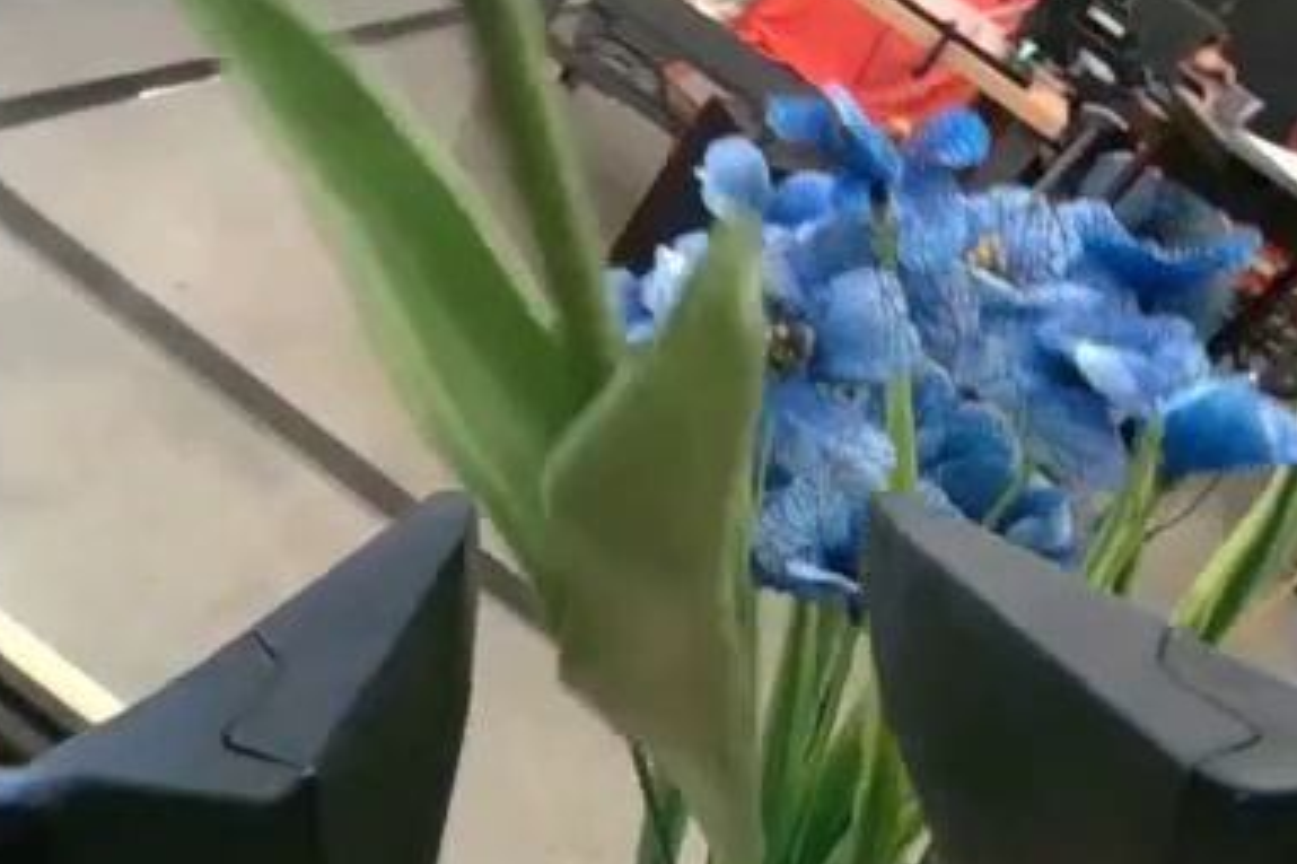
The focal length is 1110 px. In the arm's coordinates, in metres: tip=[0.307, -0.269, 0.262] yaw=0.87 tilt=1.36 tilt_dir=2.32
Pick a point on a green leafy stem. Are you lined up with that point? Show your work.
Green leafy stem: at (570, 421)
Going straight down, the gripper lands at: (698, 547)
Error right in the picture: about -0.017 m
Error up in the picture: about 0.005 m
Picture right, in the arm's axes = (cos(yaw), sin(yaw)) = (cos(0.87), sin(0.87)) = (0.645, 0.764)
Picture up, in the arm's axes = (-sin(yaw), cos(yaw)) = (-0.764, 0.645)
Move = error right * picture right + error up * picture up = -0.017 * (0.645, 0.764) + 0.005 * (-0.764, 0.645) = (-0.015, -0.010) m
New position = tip + move = (0.307, -0.269) + (-0.015, -0.010) = (0.292, -0.279) m
Distance to move = sqrt((-0.015)^2 + (-0.010)^2) = 0.018 m
Lined up (within 0.02 m)? 0.018 < 0.02, so yes
